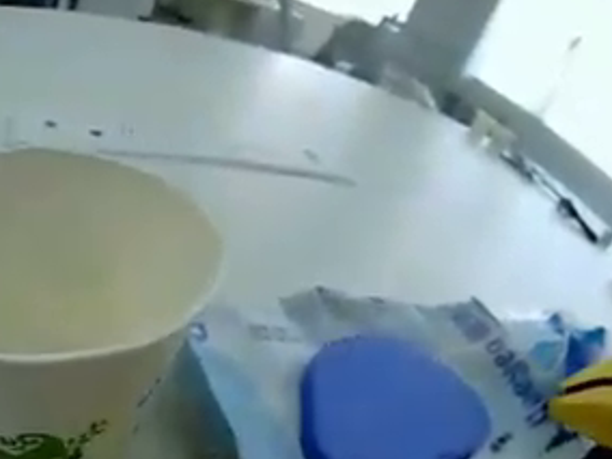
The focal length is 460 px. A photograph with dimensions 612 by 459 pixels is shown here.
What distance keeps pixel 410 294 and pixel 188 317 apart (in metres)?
0.236

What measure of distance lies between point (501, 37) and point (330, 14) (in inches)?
61.01

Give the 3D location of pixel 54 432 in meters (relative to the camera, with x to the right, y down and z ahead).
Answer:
(-0.045, 0.036, 0.068)

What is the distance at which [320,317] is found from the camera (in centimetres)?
20.8

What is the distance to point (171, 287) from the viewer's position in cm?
10.2

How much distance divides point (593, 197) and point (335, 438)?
240.4 cm

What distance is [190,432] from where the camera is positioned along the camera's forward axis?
0.466 ft

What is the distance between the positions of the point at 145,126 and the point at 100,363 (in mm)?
314

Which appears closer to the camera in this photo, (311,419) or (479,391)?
(311,419)

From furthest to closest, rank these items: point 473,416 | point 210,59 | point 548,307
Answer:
point 210,59 > point 548,307 > point 473,416

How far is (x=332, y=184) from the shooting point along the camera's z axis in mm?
395

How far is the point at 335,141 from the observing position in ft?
1.680

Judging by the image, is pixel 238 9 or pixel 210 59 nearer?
pixel 210 59

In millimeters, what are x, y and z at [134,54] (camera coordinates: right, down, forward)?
(-207, -232, 528)

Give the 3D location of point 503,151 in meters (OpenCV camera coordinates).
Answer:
(0.577, -0.243, 1.241)

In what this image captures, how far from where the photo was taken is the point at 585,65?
2.039m

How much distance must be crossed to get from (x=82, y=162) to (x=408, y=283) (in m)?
0.242

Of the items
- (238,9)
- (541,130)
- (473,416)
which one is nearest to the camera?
(473,416)

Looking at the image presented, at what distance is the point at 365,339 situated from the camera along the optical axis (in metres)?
0.206

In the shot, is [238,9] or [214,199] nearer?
[214,199]

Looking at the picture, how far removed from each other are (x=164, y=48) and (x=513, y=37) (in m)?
2.438

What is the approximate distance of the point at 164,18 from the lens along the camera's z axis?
416.9cm

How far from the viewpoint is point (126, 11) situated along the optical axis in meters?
2.483
